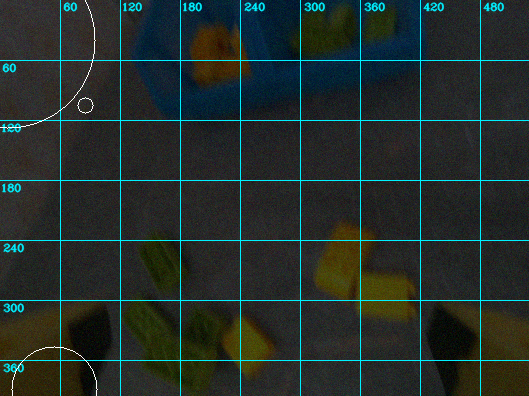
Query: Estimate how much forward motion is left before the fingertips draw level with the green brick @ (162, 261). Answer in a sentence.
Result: Along where the gripper points, the separation between its tips and the green brick @ (162, 261) is 0.212 meters.
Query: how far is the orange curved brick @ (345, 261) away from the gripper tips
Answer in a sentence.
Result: The orange curved brick @ (345, 261) lies roughly 0.184 meters from the fingertips.
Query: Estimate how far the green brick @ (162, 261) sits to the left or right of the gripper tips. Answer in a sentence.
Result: The left-right offset of the green brick @ (162, 261) with respect to the end effector is 0.114 meters to the left.
